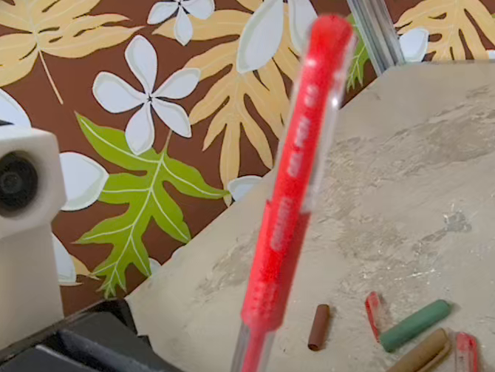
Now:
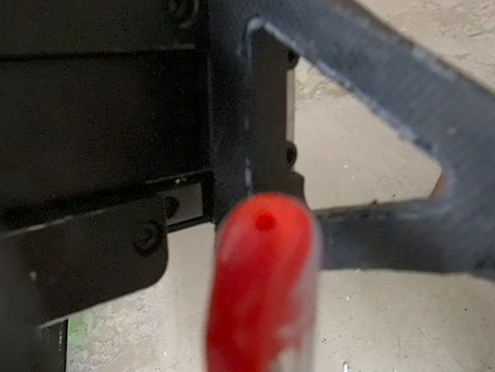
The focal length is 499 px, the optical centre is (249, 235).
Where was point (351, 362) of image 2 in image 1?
out of view
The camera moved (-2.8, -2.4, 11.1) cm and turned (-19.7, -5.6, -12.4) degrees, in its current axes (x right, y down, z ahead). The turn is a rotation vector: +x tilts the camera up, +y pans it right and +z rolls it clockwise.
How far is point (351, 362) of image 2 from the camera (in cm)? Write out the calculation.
Same point in image 1: out of view, so can't triangulate
Depth by eye ~ 28.0 cm
